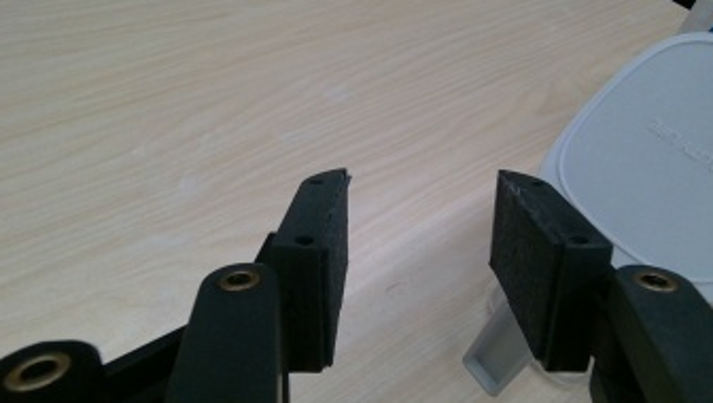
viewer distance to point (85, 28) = 399 mm.
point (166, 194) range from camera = 294 mm.
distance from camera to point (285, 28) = 418 mm.
